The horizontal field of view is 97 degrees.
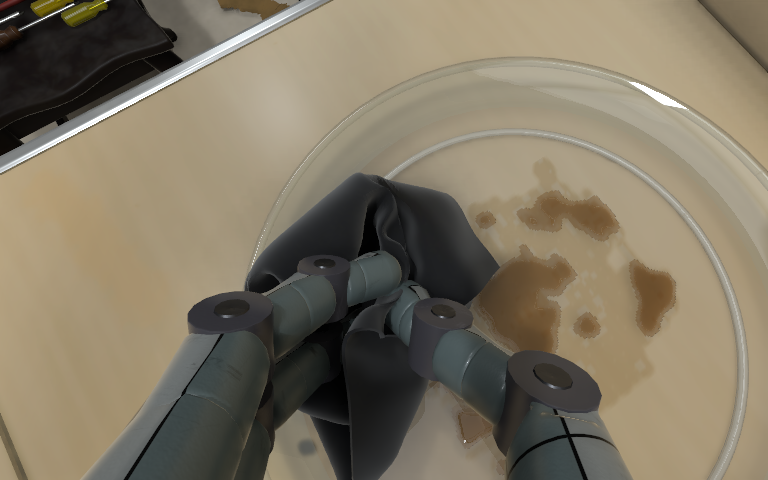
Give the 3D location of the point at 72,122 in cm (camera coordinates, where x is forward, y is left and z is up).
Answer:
(16.5, 15.1, 5.7)

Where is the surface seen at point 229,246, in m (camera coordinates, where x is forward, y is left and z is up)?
(0.155, 0.070, -0.003)

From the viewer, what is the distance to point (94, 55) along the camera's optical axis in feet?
2.23

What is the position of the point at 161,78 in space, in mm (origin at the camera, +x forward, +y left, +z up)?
(171, 112, 81)

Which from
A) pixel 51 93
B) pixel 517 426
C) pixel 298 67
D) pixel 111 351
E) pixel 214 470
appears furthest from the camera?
pixel 51 93

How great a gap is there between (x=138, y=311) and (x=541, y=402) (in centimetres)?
16.0

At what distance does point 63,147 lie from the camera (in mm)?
163

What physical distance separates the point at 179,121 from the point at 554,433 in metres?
0.19

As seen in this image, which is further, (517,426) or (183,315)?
(183,315)

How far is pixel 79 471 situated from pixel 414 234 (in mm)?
164

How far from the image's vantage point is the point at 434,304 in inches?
4.22

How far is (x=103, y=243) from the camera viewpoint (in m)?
0.15

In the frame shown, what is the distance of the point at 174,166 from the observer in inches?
6.37

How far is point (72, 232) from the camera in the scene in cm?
15.5

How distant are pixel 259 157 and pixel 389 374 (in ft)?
0.38

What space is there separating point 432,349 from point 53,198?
185 mm

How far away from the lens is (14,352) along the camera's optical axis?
0.473 ft

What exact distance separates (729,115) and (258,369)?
24.3 cm

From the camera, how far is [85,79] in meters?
0.67

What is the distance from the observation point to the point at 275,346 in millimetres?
79

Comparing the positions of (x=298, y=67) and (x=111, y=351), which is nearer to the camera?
(x=111, y=351)

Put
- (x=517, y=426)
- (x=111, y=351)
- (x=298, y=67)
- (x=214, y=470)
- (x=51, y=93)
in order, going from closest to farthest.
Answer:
1. (x=214, y=470)
2. (x=517, y=426)
3. (x=111, y=351)
4. (x=298, y=67)
5. (x=51, y=93)

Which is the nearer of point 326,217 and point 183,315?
point 326,217
